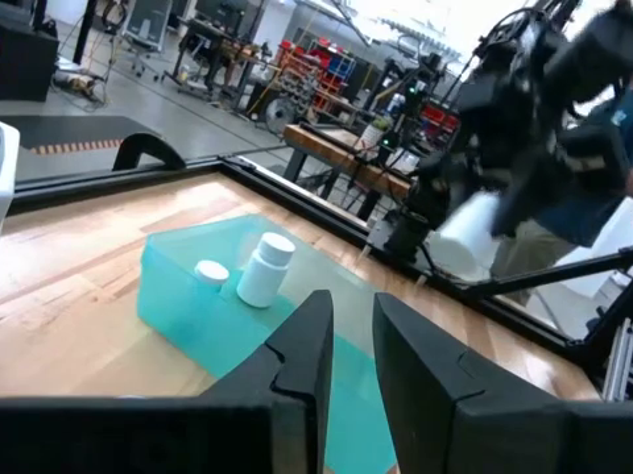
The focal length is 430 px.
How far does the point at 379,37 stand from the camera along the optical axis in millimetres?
4133

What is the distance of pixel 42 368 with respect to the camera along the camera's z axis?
10.66 inches

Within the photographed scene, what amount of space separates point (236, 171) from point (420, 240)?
358 mm

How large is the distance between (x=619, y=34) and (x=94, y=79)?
158.65 inches

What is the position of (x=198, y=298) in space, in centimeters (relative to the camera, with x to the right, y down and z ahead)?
(-8.9, 4.6, 32.3)

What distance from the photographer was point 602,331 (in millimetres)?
701

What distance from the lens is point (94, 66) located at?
159.25 inches

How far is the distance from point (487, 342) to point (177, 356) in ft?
1.572

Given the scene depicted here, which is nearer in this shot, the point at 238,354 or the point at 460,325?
the point at 238,354

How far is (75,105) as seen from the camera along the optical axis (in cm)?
335.5

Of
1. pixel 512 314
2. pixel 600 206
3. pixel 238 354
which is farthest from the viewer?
pixel 600 206

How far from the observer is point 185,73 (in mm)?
4636

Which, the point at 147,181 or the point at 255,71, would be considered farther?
the point at 255,71

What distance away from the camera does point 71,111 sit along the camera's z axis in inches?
126.60

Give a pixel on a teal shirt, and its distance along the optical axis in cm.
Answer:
(631, 132), 141.5 cm

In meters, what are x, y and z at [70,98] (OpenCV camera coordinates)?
(-2.003, -1.133, 3.459)

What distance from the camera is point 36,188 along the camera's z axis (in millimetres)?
429

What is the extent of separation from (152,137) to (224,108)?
4.331m
